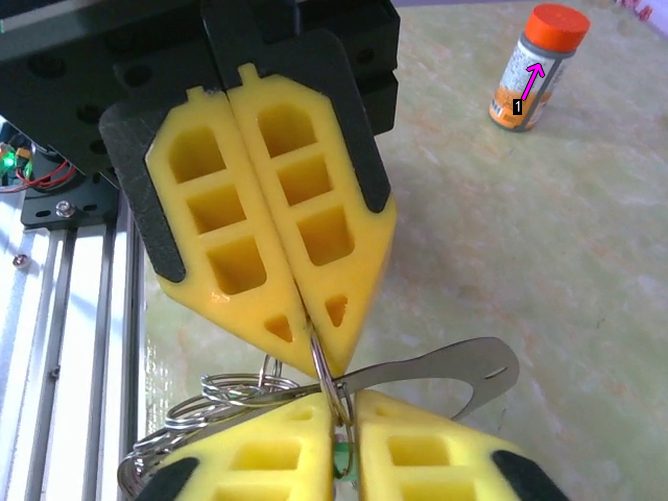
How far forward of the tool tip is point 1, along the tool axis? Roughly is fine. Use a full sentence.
The forward distance from the fingertips along the gripper's pointing direction to point 1 is 34 centimeters.
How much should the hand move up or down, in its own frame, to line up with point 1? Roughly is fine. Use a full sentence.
According to the wrist camera, point 1 sits relative to the claw's center line at 7 centimeters up.
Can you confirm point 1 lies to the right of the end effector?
yes
